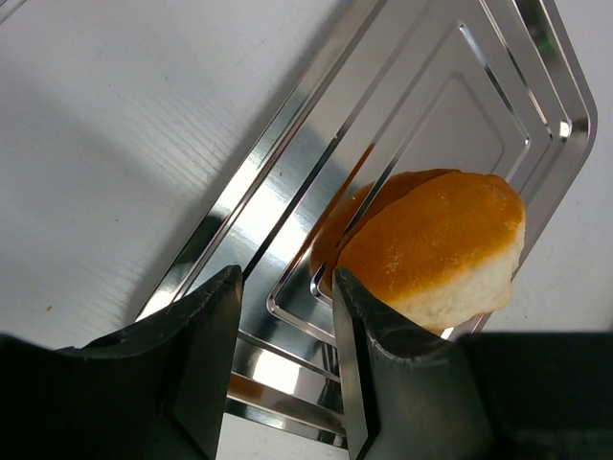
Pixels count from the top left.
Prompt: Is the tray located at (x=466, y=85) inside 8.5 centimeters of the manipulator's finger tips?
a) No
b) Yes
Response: a

